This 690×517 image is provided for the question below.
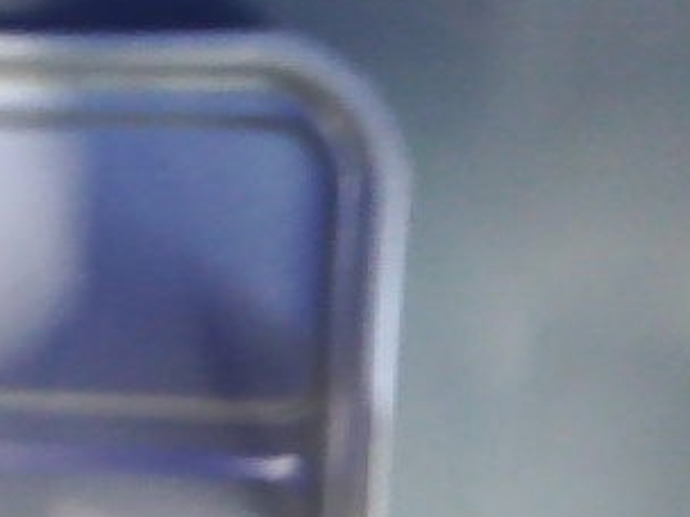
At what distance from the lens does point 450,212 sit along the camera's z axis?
0.137 metres

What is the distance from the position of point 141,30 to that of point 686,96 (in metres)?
0.062

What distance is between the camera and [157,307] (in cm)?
13.7

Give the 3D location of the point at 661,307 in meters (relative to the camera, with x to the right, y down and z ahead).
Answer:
(0.037, 0.006, 0.140)

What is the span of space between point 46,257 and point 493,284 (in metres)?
0.054

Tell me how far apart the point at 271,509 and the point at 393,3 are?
63 millimetres

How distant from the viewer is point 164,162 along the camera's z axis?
5.26 inches

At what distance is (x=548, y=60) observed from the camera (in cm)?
13.4

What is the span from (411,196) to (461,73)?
15 mm

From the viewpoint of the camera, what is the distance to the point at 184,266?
0.446 feet

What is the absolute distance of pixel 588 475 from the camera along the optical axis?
14.3cm

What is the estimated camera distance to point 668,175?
13.7 cm

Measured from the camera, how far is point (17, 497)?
14.1 centimetres

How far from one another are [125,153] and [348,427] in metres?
0.043

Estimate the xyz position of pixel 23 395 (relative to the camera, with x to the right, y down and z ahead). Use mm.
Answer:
(-40, 17, 139)

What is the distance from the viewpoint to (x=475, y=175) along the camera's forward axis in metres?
0.136

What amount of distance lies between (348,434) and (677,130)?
0.052m

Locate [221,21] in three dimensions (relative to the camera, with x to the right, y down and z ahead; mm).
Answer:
(-14, -27, 132)
